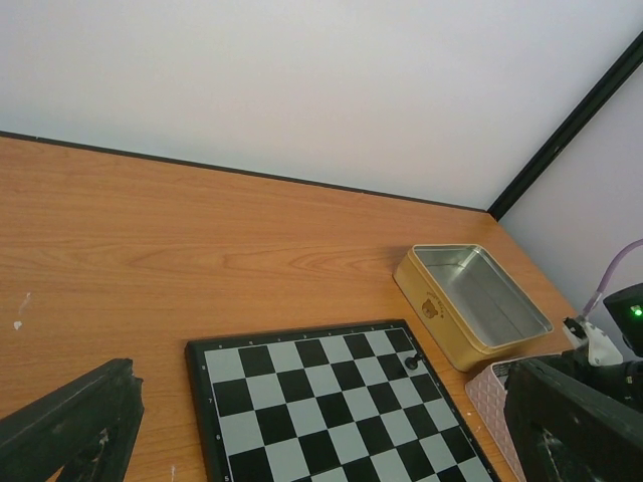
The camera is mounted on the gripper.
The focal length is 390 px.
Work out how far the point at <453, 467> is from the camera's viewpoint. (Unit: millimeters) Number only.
383
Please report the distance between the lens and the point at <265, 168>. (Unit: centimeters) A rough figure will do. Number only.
70
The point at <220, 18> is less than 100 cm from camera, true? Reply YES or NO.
YES
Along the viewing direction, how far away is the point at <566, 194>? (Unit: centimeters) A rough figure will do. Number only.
86
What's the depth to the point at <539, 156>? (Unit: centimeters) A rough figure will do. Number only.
90
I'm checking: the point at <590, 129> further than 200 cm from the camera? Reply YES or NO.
NO
